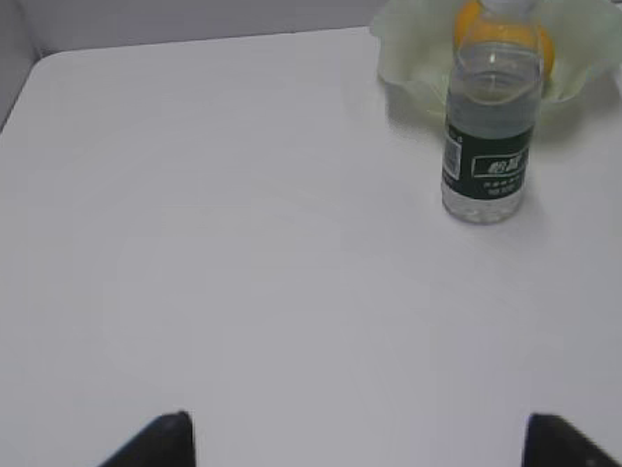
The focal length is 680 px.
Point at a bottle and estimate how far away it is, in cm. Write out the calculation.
Location: (494, 101)
Edges: (449, 89), (538, 101)
Size in the image = √((538 − 449)² + (101 − 89)²) = 90 px
Real size ≈ 5.5 cm
Distance = focal length × real size ÷ size in the image = 680 × 5.5 ÷ 90 = 41.6 cm
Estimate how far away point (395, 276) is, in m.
0.466
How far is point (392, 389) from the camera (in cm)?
40.5
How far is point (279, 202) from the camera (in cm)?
52.4
